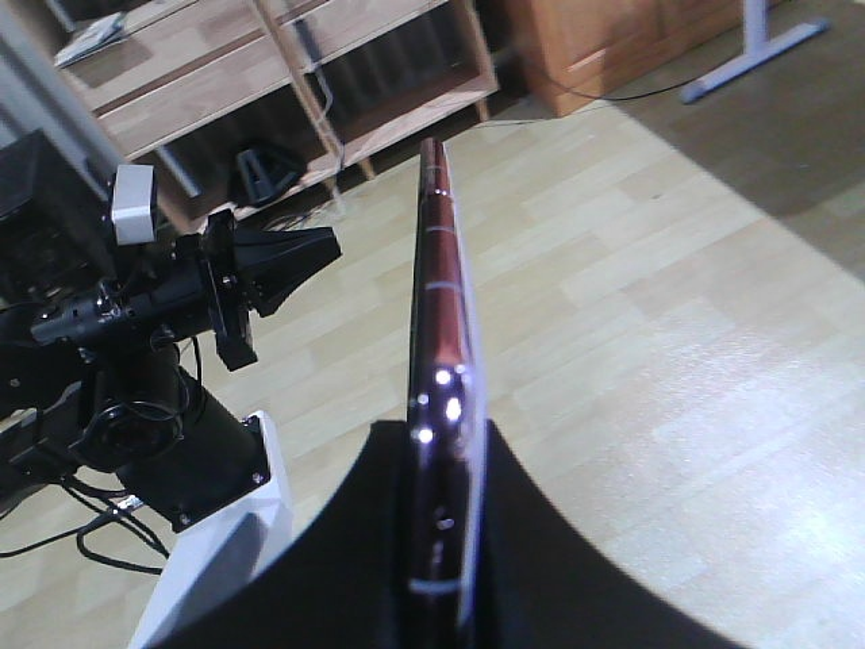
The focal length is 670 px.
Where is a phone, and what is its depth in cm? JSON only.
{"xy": [441, 296], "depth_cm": 11.2}
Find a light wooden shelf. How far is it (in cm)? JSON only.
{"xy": [270, 81], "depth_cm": 205.1}
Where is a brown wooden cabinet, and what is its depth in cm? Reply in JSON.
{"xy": [607, 41], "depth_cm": 209.5}
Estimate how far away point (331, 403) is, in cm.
170.6
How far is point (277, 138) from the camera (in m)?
2.490
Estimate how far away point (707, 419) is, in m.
1.307
